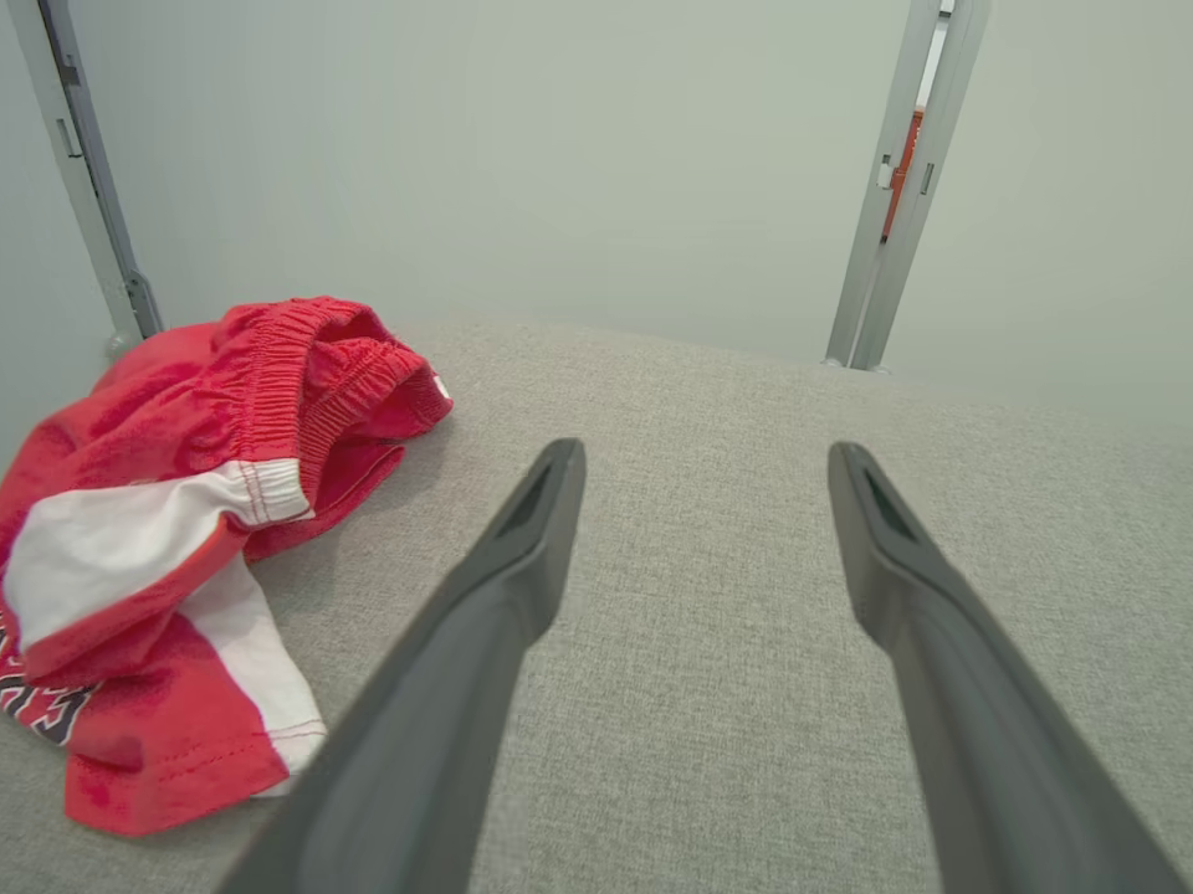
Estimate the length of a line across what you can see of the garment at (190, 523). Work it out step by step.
True span ≈ 17.7 cm
Edges: (76, 818), (277, 303)
Span in pixels = √((277 − 76)² + (818 − 303)²) = 553 px
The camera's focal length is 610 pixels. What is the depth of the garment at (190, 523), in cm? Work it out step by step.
Depth = focal length × true span / span in pixels = 610 × 17.7 / 553 = 19.5 cm
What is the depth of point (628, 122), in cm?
70.1
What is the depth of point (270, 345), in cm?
22.5
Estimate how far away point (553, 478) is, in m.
0.09
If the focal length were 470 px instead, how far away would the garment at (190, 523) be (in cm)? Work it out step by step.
Depth = focal length × true span / span in pixels = 470 × 17.7 / 553 = 15.0 cm
